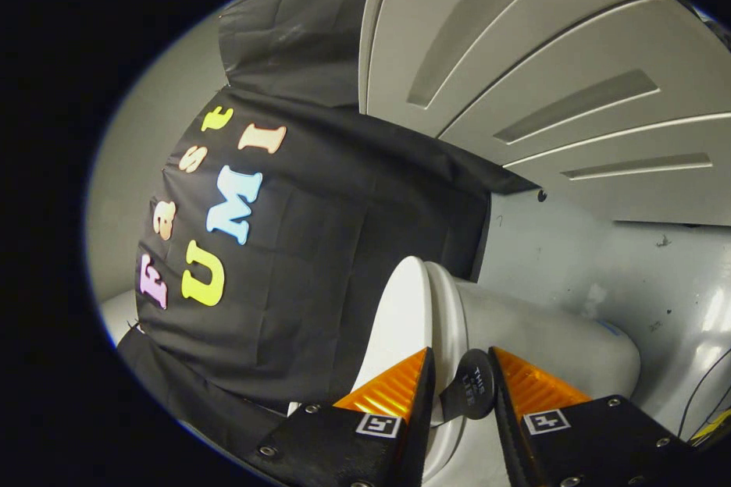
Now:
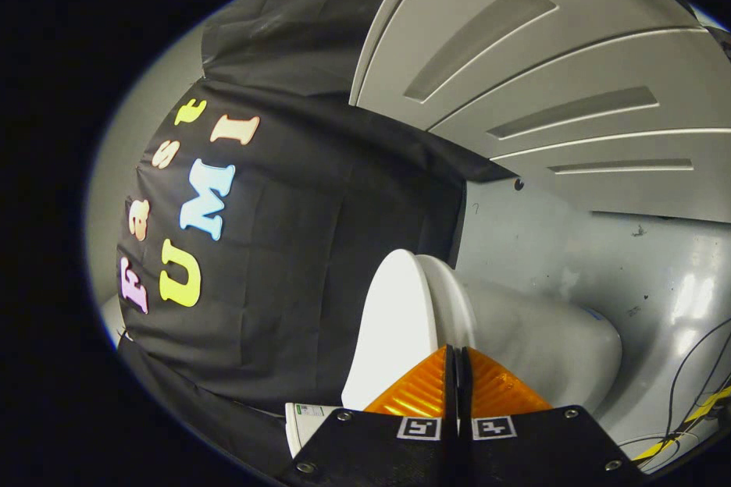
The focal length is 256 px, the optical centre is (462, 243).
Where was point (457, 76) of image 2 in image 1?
[452, 78]
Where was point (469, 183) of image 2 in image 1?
[494, 195]
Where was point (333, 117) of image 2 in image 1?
[358, 128]
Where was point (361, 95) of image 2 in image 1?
[369, 101]
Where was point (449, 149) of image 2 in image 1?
[470, 159]
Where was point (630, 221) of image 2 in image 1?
[655, 230]
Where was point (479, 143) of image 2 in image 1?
[491, 149]
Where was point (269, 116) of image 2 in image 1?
[296, 126]
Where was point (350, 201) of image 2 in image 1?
[375, 212]
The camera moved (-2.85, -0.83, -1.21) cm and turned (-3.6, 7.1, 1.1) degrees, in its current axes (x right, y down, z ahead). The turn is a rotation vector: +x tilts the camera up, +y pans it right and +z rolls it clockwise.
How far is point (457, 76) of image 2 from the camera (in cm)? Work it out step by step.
In image 1: (452, 78)
Lens distortion: too large to triangulate
Estimated depth: about 17.4 cm
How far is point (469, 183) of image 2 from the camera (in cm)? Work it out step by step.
In image 1: (494, 195)
Lens distortion: too large to triangulate
Estimated depth: about 99.8 cm
